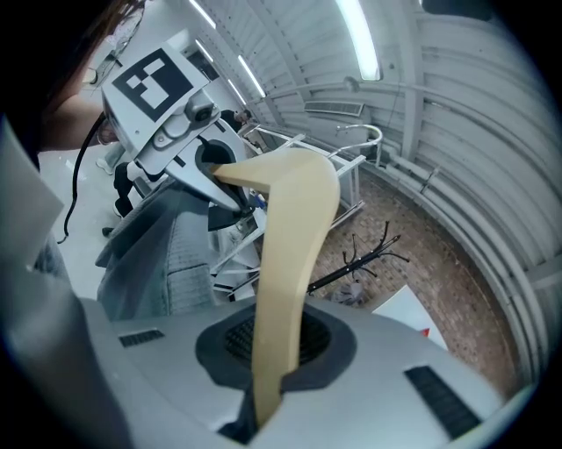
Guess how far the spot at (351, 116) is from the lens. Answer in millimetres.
1255 mm.
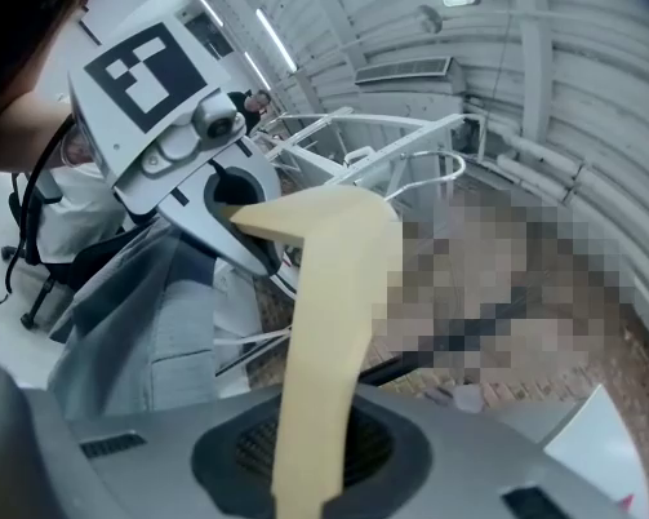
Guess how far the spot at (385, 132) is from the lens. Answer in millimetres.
896 mm.
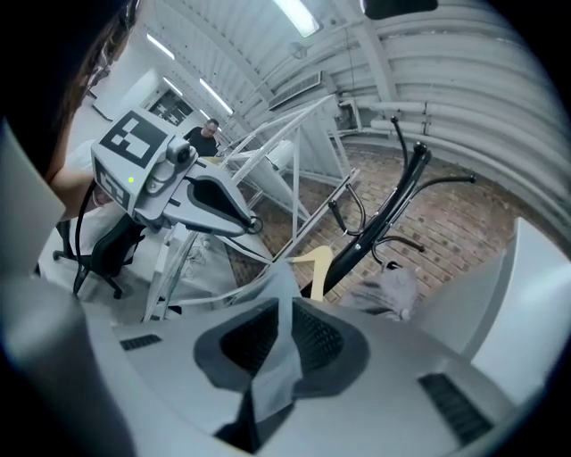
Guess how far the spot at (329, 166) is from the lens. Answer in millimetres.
990 mm.
